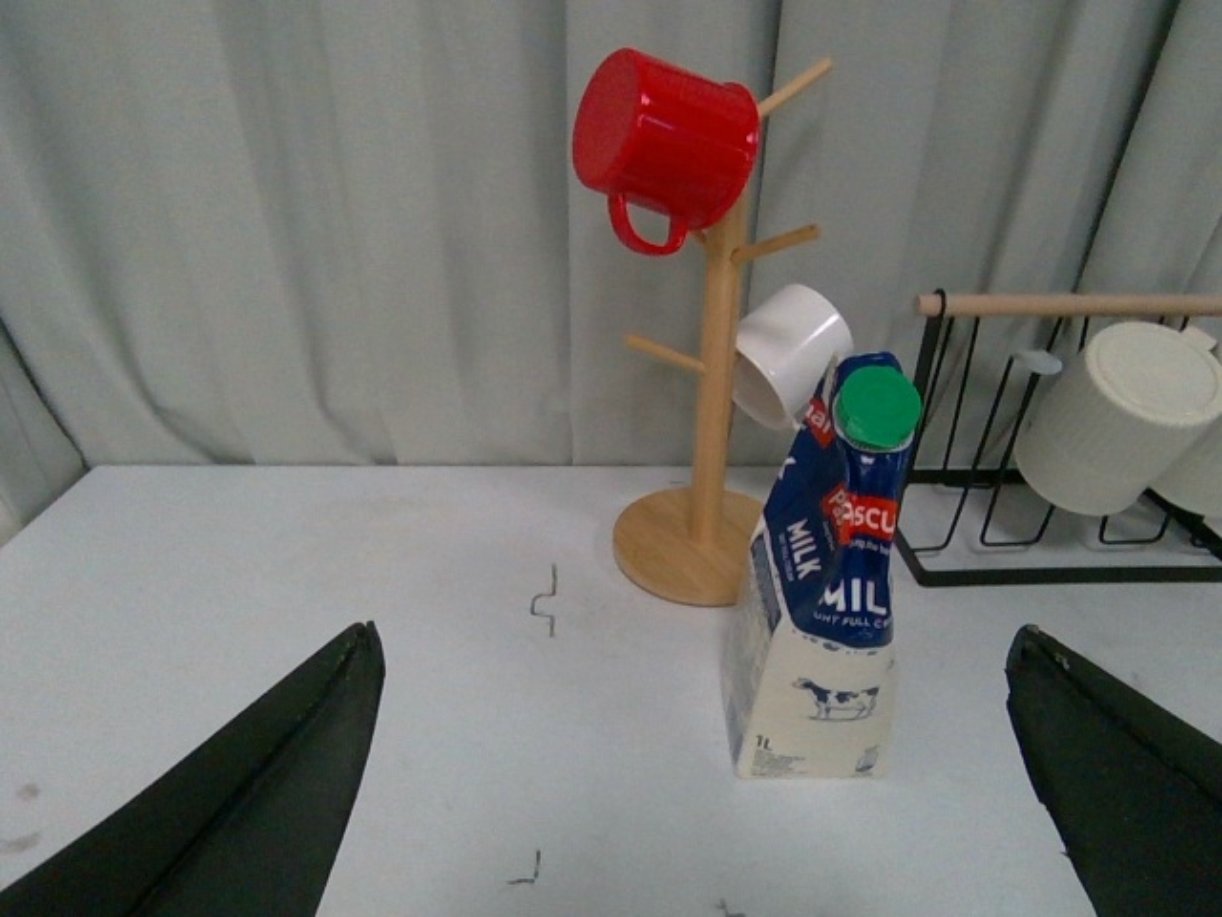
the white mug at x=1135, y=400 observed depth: 41cm
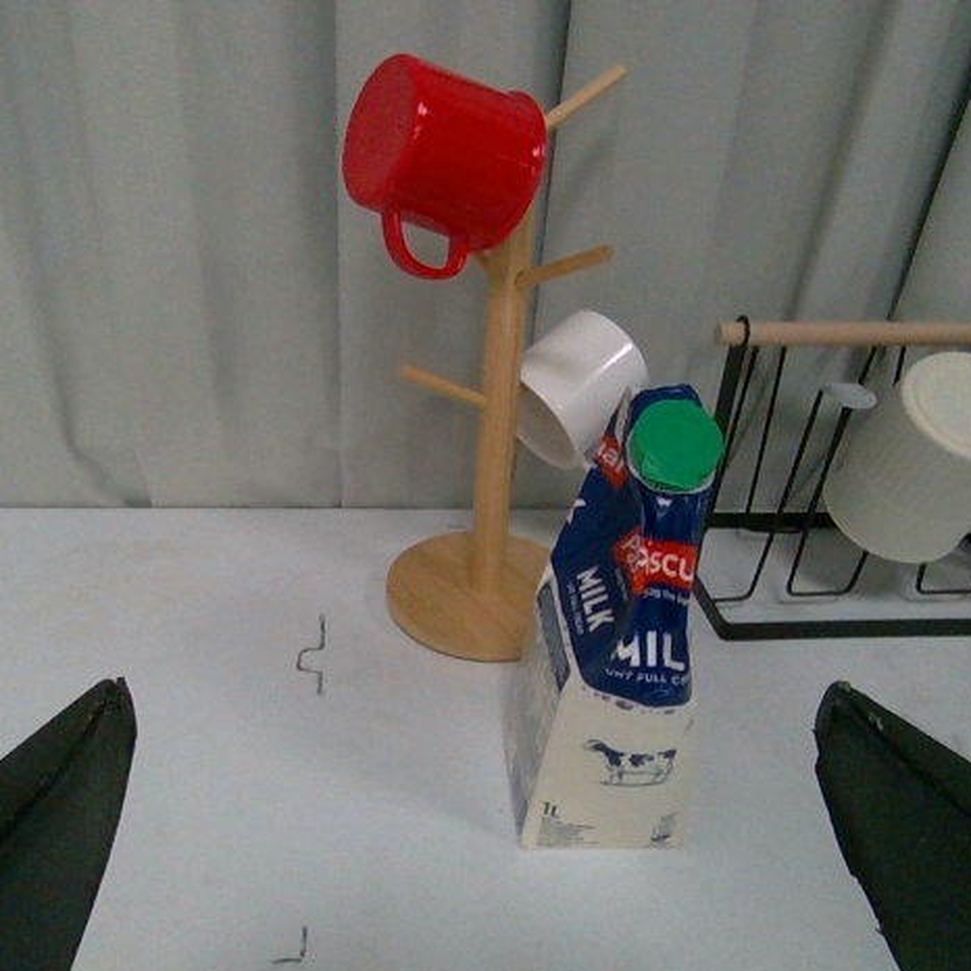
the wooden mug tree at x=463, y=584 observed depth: 53cm
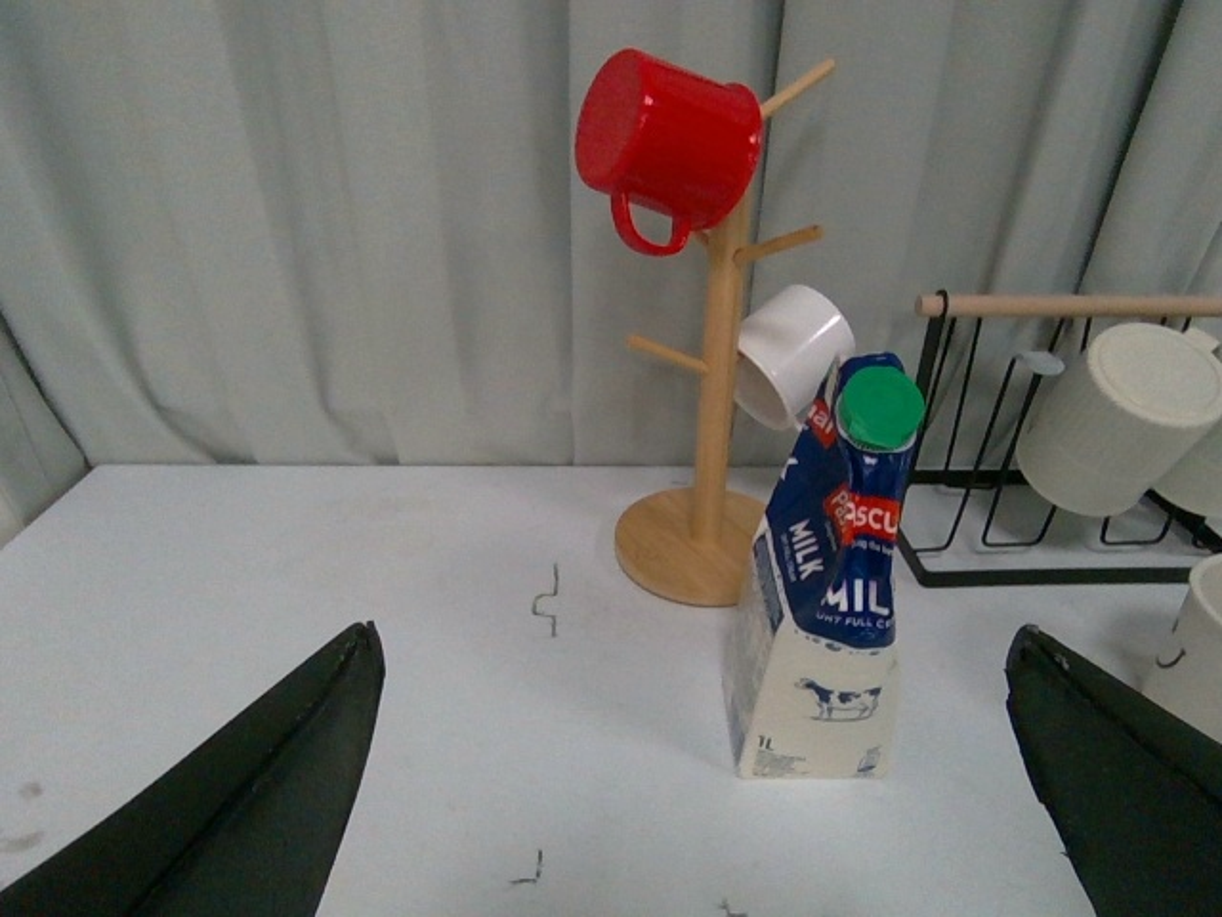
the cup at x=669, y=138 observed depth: 35cm
